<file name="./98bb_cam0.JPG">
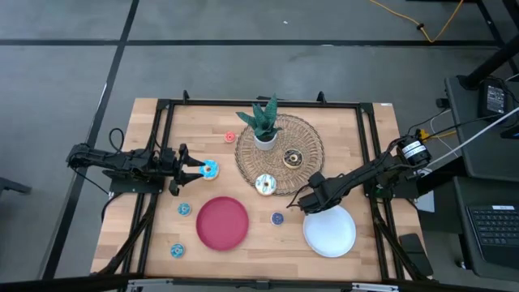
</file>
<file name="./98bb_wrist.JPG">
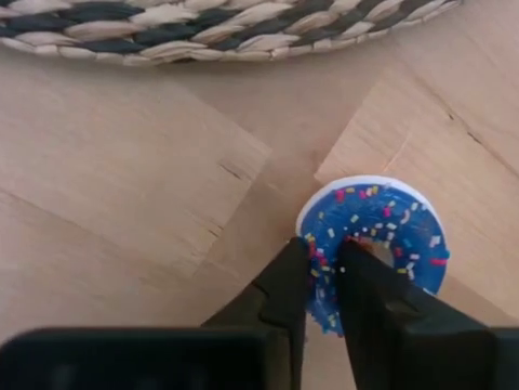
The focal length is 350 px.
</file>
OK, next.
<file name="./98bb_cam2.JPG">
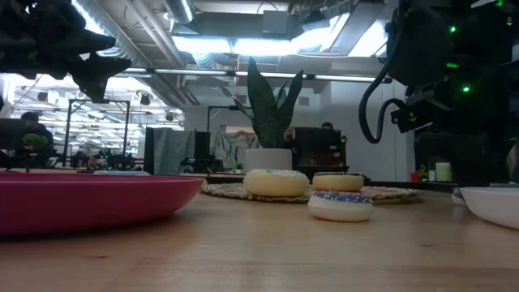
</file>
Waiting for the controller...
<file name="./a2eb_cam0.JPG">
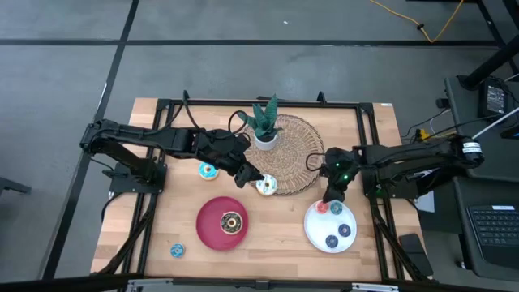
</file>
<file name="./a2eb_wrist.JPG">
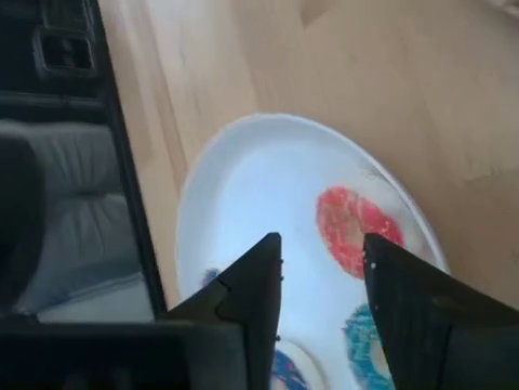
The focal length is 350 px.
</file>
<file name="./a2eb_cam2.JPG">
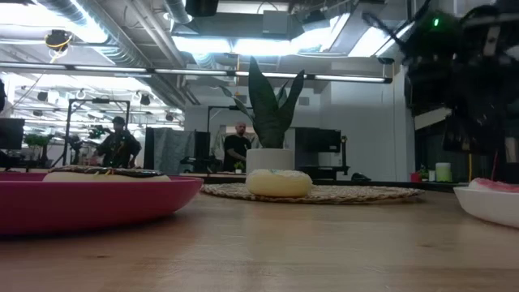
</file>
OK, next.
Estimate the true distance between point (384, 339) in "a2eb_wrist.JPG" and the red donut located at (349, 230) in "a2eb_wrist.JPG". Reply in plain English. Straight-line distance, point (384, 339) in "a2eb_wrist.JPG" to the red donut located at (349, 230) in "a2eb_wrist.JPG": 0.071 m.
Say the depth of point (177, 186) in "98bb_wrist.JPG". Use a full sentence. Relative to the camera, point (177, 186) in "98bb_wrist.JPG" sits at a depth of 0.103 m.
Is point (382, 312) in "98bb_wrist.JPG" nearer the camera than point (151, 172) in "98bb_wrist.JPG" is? Yes.
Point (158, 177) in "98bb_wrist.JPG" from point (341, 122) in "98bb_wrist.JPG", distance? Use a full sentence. From point (158, 177) in "98bb_wrist.JPG" to point (341, 122) in "98bb_wrist.JPG" it is 0.058 m.
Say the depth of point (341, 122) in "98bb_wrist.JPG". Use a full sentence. The distance from the camera to point (341, 122) in "98bb_wrist.JPG" is 0.108 m.
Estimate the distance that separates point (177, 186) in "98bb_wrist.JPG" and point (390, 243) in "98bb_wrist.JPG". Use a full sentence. Going straight from point (177, 186) in "98bb_wrist.JPG" to point (390, 243) in "98bb_wrist.JPG" covers 0.065 m.
